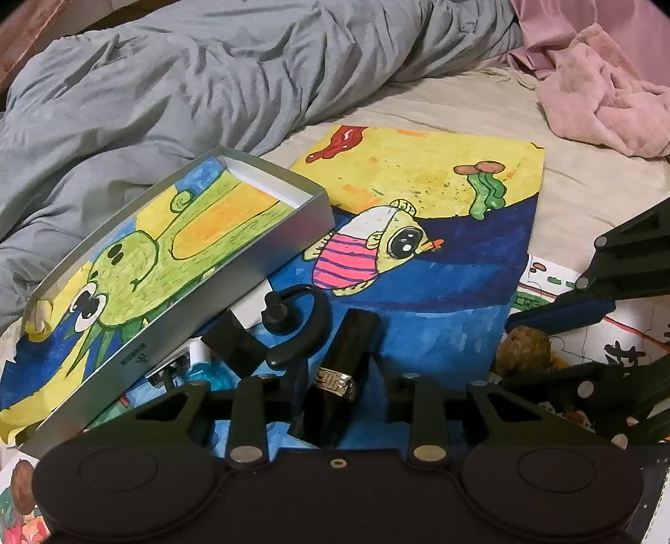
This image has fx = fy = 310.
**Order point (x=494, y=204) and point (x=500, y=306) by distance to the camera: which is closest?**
point (x=500, y=306)

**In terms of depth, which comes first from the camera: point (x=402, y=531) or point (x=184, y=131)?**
point (x=402, y=531)

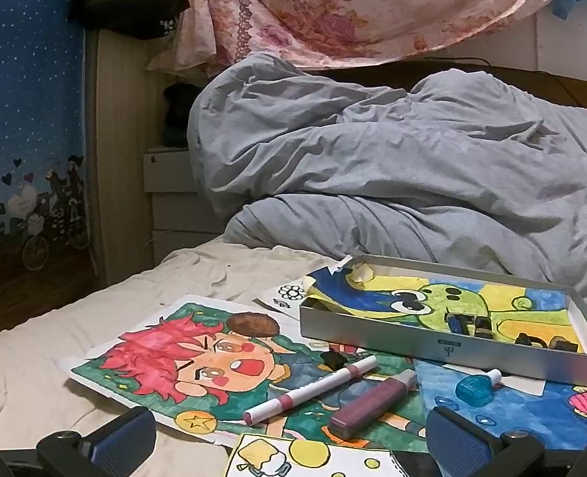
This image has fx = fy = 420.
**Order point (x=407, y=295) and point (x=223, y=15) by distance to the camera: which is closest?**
point (x=407, y=295)

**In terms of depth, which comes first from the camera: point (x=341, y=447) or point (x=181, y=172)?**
point (x=341, y=447)

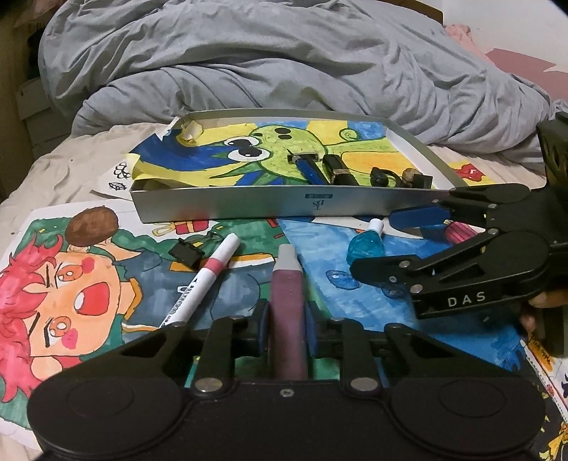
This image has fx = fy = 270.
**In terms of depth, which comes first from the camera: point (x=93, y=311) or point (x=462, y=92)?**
point (x=93, y=311)

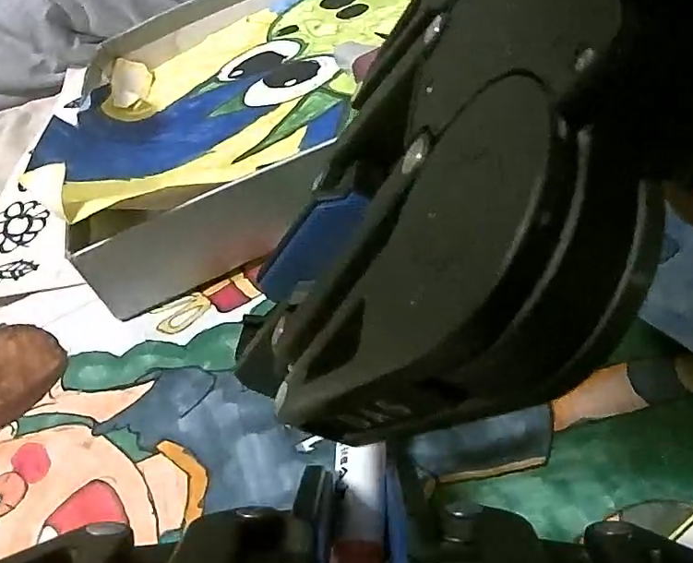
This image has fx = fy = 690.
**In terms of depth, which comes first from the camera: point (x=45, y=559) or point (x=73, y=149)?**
point (x=45, y=559)

